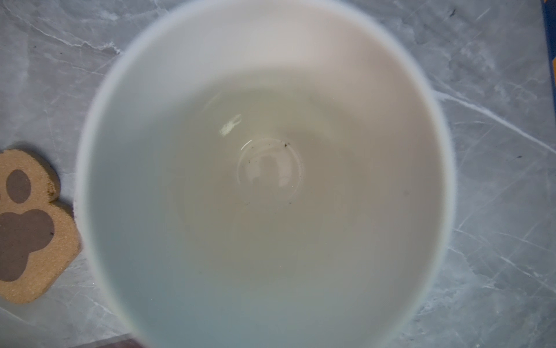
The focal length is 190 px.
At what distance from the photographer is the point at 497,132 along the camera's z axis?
165 millimetres

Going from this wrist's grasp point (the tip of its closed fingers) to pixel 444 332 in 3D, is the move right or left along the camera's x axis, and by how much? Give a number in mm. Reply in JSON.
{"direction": "right", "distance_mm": 160}

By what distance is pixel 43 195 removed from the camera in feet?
0.515

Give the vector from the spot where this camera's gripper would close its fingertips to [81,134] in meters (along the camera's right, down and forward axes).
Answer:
(-0.155, -0.077, 0.066)

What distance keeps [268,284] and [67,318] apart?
217 mm

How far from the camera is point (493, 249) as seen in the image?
174 millimetres

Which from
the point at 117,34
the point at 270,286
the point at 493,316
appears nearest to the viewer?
the point at 270,286

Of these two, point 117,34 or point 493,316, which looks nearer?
point 117,34

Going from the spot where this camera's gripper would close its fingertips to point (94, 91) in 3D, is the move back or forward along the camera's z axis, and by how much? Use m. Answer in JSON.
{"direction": "forward", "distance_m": 0.064}

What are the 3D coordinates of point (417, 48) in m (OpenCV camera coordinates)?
(0.120, -0.091, 0.159)

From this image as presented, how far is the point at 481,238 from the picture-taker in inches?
6.79

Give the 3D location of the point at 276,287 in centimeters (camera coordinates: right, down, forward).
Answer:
(0.2, 4.6, 8.0)

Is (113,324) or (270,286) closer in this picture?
(270,286)

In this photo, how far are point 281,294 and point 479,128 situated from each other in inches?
8.19

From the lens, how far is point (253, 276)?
0.292 ft

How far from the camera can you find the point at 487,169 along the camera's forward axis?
16.8cm

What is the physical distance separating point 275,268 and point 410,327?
175 mm

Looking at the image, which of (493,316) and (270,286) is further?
(493,316)

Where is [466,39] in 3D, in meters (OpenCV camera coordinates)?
(0.160, -0.099, 0.159)

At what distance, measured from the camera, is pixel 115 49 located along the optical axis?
0.156 meters

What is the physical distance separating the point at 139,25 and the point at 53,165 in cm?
12.9

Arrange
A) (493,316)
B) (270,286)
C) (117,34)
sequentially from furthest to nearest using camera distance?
(493,316)
(117,34)
(270,286)

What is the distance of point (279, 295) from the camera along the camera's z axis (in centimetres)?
7.7

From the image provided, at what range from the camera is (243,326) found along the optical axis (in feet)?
0.223

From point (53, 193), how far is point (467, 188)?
13.71 inches

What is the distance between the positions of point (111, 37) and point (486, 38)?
304mm

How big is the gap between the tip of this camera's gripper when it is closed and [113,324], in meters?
0.179
